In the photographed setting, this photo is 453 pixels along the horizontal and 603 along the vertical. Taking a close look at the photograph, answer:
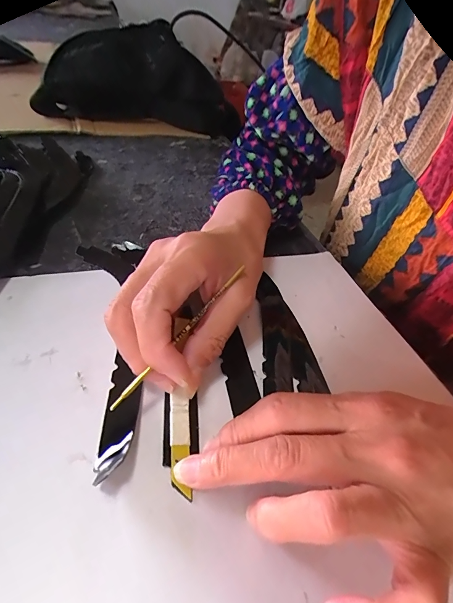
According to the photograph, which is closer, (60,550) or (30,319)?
(60,550)

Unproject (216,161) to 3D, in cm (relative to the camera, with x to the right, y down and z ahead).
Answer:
(-1.3, -18.9, 48.3)

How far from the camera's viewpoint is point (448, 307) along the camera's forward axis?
269 mm

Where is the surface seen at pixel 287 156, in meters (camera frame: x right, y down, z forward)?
(0.060, -0.142, 0.353)

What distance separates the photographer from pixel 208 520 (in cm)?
16.0

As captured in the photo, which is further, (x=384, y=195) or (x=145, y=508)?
(x=384, y=195)

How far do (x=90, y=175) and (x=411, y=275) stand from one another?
33.9 cm

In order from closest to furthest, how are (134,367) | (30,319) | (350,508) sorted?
1. (350,508)
2. (134,367)
3. (30,319)

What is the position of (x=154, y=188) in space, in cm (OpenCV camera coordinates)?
(-7.9, -12.4, 39.4)

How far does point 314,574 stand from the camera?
5.71 inches

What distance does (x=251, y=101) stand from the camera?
1.133 feet

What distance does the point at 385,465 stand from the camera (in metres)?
0.140

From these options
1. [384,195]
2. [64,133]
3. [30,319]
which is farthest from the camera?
[64,133]

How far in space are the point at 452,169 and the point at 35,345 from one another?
0.925ft

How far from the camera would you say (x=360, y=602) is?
118 mm

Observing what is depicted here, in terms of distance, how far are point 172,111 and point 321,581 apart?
2.006ft

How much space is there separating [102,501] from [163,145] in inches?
17.54

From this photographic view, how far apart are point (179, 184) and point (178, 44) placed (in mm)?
290

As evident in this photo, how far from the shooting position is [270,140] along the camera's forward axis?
353 millimetres

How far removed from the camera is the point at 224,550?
15.2 centimetres

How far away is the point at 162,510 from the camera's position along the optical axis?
0.523 feet

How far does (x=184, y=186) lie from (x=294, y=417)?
319 millimetres

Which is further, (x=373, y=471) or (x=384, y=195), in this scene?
(x=384, y=195)
